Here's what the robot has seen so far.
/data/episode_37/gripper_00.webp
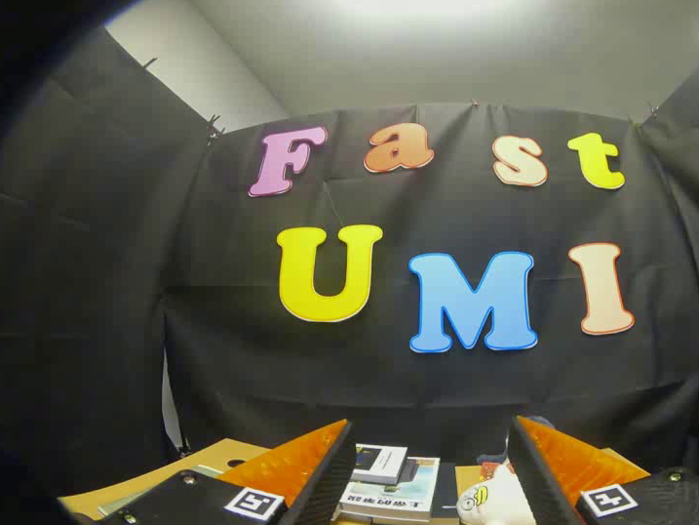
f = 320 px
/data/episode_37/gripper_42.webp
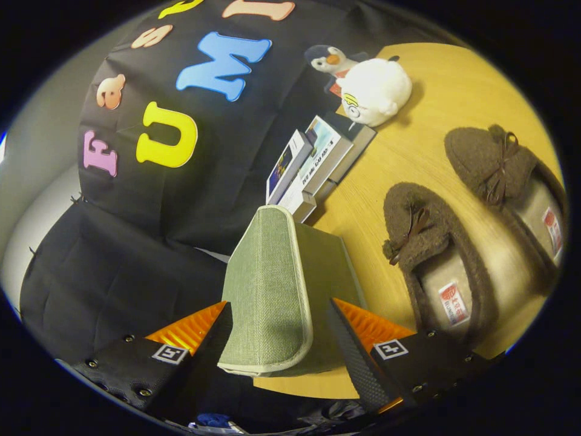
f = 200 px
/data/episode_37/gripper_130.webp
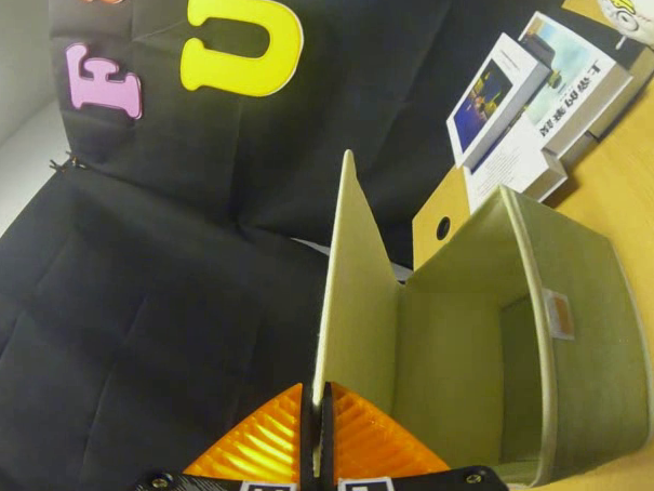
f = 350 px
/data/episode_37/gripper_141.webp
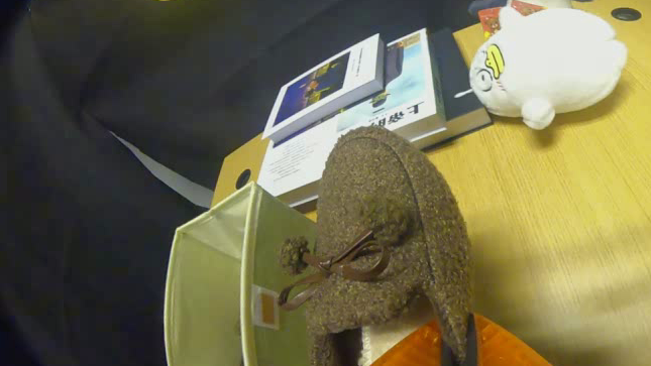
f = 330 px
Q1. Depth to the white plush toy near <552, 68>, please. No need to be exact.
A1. 10 inches

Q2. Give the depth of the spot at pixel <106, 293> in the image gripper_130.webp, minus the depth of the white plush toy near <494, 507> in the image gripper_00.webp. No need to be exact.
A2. 22 inches

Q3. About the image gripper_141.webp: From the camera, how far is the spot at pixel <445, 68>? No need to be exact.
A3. 18 inches

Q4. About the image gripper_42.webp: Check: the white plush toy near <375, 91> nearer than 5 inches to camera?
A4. nope

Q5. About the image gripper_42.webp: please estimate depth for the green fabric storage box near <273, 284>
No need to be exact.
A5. 8 inches

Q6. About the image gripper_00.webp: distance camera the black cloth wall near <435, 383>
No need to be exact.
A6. 31 inches

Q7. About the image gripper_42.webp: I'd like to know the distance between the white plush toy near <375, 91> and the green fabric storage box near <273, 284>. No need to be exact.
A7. 15 inches

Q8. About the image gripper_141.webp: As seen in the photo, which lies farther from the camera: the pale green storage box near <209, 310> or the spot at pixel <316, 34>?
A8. the spot at pixel <316, 34>

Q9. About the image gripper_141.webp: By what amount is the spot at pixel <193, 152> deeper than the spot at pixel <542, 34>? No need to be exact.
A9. 31 inches

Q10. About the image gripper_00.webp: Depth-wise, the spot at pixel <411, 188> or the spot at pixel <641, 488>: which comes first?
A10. the spot at pixel <641, 488>

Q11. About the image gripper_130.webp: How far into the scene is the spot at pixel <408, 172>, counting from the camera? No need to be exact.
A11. 35 inches

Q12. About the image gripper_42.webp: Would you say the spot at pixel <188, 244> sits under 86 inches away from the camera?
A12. yep

